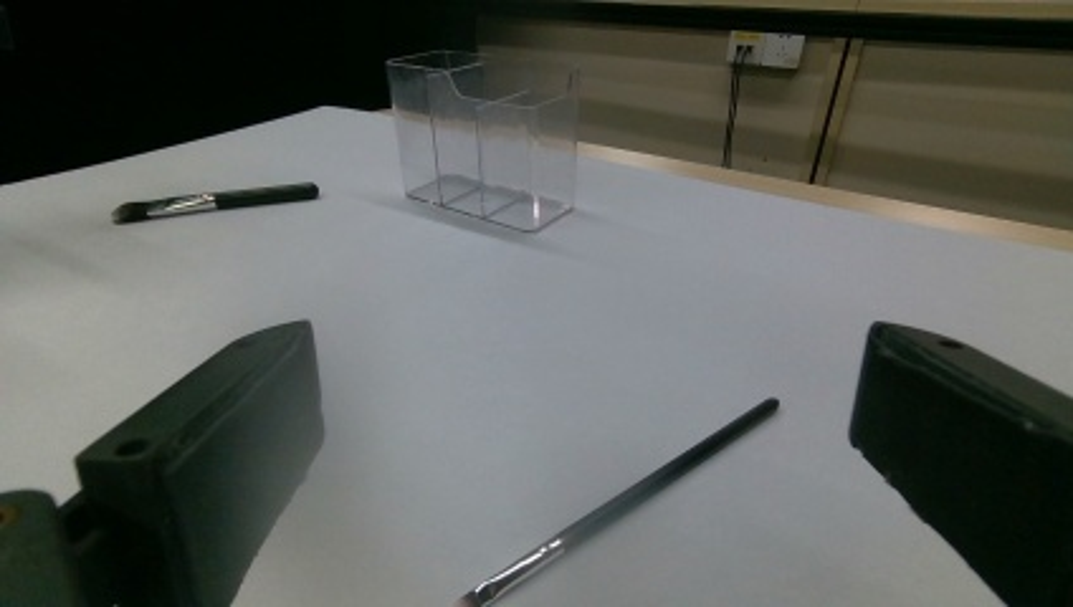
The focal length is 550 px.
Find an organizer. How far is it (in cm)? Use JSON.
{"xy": [487, 107], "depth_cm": 34.5}
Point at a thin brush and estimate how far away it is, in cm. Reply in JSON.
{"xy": [649, 486], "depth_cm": 19.8}
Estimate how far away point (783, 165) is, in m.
1.429
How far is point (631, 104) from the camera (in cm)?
155.3
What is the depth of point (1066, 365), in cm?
25.2
